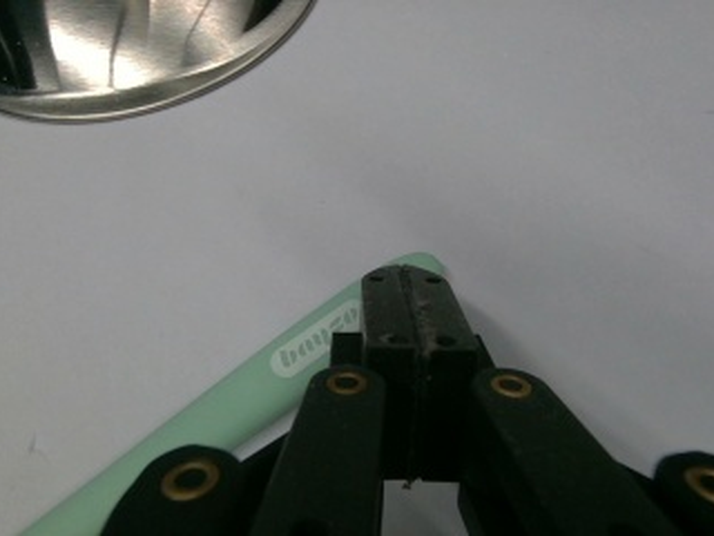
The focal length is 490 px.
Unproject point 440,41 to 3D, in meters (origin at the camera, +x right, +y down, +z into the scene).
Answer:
(0.028, -0.076, 0.162)

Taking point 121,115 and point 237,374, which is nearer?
point 237,374

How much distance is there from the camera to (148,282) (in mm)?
128

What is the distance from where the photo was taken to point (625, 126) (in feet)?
0.464

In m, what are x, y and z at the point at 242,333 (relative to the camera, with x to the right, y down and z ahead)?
(-0.029, 0.016, 0.120)

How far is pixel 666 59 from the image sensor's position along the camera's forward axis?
0.500 ft

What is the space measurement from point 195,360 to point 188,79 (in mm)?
94

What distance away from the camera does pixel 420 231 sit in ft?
0.426

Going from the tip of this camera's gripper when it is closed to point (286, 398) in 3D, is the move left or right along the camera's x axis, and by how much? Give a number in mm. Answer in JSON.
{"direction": "left", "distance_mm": 21}

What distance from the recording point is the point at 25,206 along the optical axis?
0.141 meters

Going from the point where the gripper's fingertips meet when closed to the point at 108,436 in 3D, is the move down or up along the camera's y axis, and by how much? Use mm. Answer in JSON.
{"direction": "down", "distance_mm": 31}

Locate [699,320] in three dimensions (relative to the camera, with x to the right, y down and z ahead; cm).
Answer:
(8.1, 1.2, 11.5)

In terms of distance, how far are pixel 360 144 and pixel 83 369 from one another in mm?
96

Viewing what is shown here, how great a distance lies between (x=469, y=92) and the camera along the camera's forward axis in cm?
15.1

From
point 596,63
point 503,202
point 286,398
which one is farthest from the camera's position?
point 596,63

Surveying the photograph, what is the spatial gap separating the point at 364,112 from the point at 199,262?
0.221ft

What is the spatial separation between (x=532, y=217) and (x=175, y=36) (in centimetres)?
13.4

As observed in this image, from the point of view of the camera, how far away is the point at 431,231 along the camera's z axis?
130 mm

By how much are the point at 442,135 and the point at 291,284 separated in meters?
0.064

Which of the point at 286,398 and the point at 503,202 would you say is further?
the point at 503,202

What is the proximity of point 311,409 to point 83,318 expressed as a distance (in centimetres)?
8.8

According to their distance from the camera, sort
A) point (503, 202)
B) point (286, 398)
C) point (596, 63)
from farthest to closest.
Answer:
1. point (596, 63)
2. point (503, 202)
3. point (286, 398)

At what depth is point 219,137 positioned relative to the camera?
14.8cm

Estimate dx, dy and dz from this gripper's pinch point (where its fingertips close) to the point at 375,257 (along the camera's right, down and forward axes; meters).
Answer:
(-0.003, -0.011, 0.015)

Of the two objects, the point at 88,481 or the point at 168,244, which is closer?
the point at 88,481

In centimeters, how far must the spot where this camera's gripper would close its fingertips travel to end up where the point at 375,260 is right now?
1.8

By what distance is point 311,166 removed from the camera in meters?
0.142
